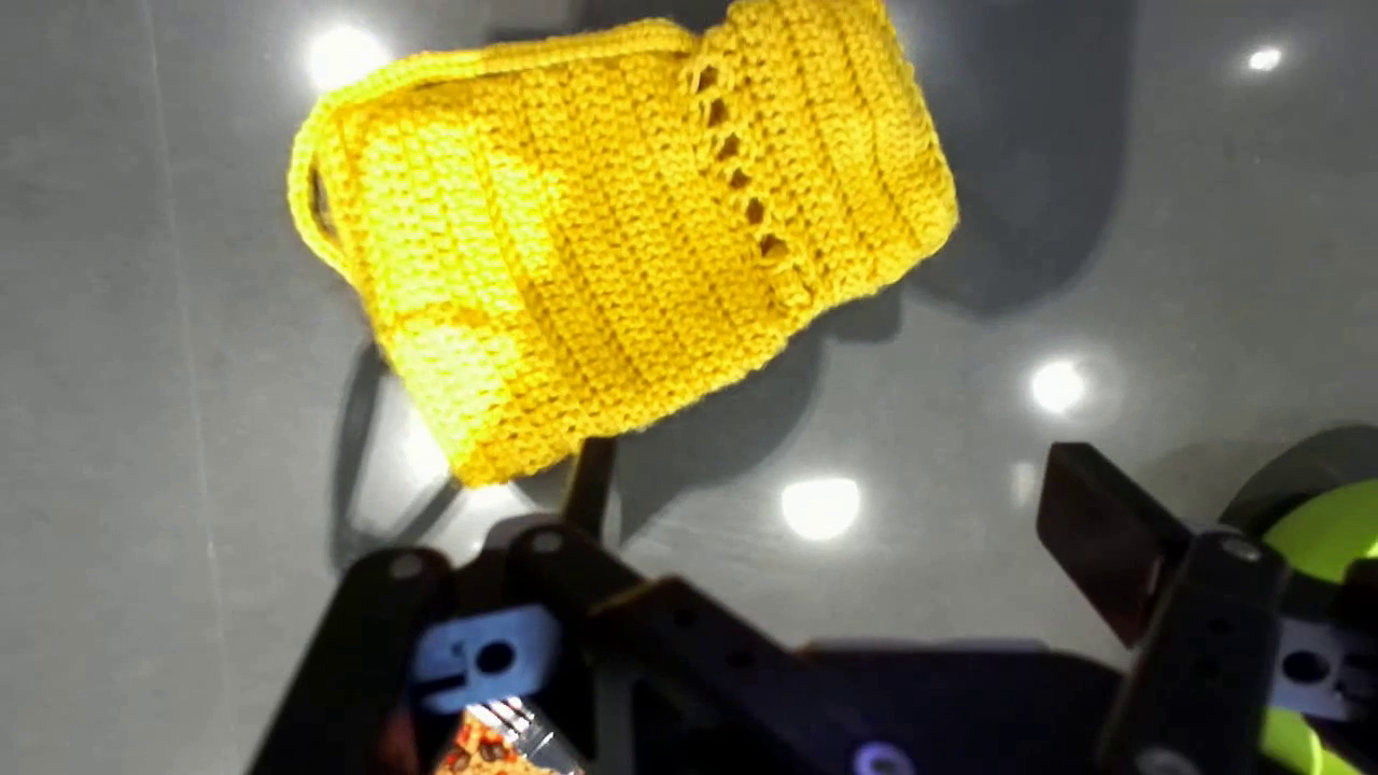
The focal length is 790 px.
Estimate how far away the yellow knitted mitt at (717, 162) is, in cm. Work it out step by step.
Physical size ≈ 26.2 cm
Opposite edges: (365, 308), (915, 81)
Size in the image = √((915 − 365)² + (308 − 81)²) = 595 px
Distance = focal length × physical size ÷ size in the image = 790 × 26.2 ÷ 595 = 34.8 cm
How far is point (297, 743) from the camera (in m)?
0.078
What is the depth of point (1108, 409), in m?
0.429
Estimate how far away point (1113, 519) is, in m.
0.135
